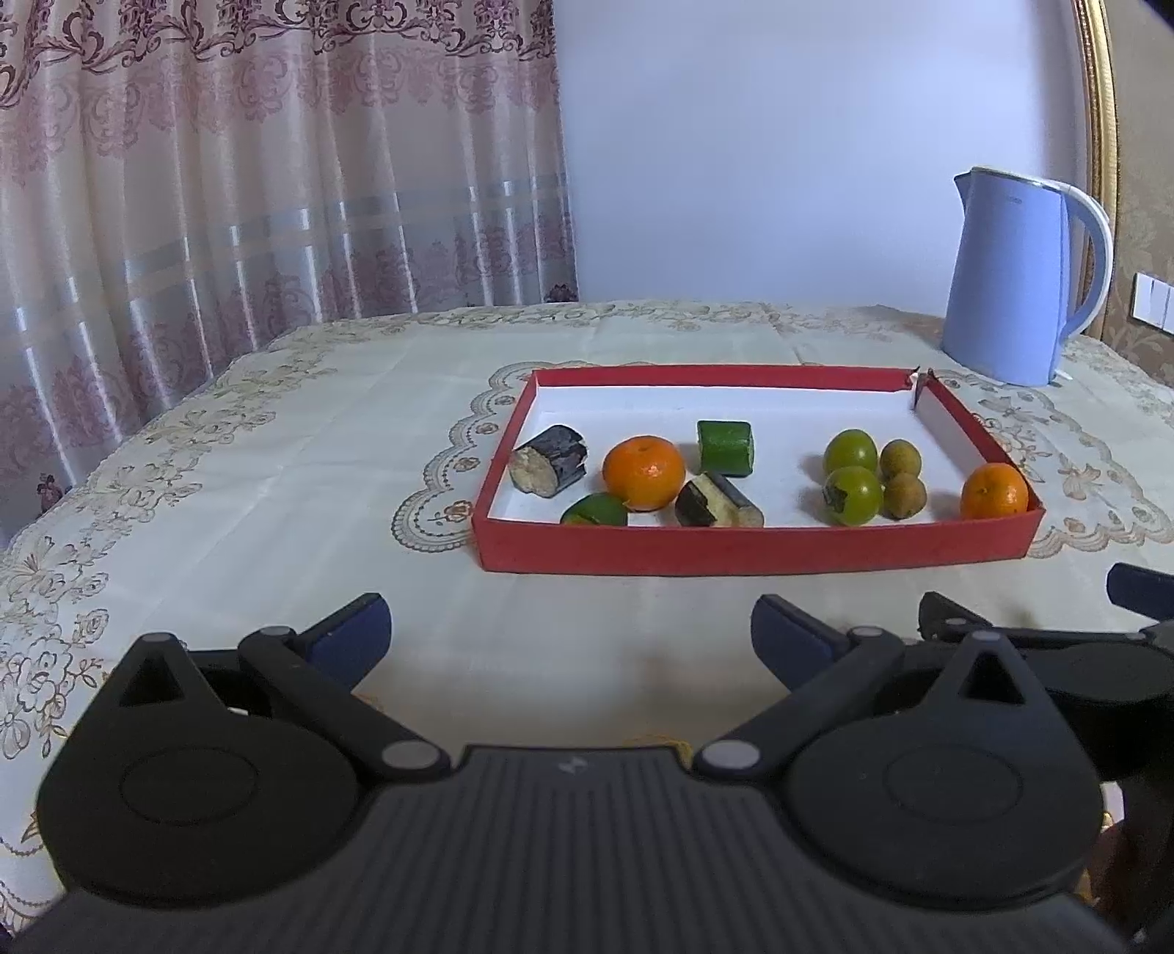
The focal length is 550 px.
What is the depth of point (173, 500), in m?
0.341
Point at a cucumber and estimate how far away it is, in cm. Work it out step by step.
Pixel: (727, 442)
Edges: (699, 448), (753, 448)
Span in pixels = 753 - 699 = 54 px
Physical span ~ 3.2 cm
Distance = focal length * physical span / span in pixels = 550 * 3.2 / 54 = 32.6 cm
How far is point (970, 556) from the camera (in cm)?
23.3
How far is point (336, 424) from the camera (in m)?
0.430
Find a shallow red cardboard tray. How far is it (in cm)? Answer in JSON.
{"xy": [507, 544], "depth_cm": 25.5}
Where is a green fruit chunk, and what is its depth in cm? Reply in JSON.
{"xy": [853, 494], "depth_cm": 26.0}
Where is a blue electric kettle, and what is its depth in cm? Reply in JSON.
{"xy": [1009, 312], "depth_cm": 42.0}
